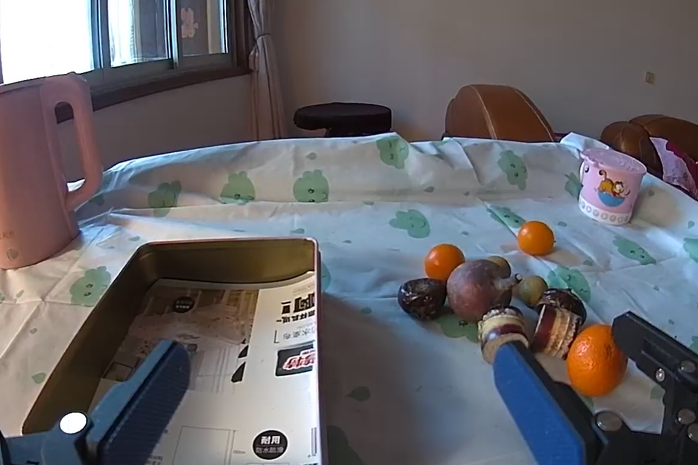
Q1. Should the camera pan left to bring the pink cartoon cup to the centre of the shot?
A1. No

Q2. If this photo were converted to a disparity image with closer points shown lighter, which would be lighter, the small orange at column 597, row 363 or the pink cartoon cup?
A2. The small orange

Q3. Would an on-camera flash light the small orange at column 597, row 363 less strongly than the wrinkled dark fruit at column 422, row 295?
A3. No

Q4. Would the wrinkled dark fruit at column 422, row 295 need a longer hook than the pink cartoon cup to pull it in to the camera?
A4. No

Q5. To keep the pink cartoon cup in view, which half of the photo should you cover, the left or right?
A5. Left

Q6. Suppose the robot is aiming for the small orange at column 597, row 363 but is positioned above the wrinkled dark fruit at column 422, row 295 by mistake. To fix this, should it move right or left?
A6. Right

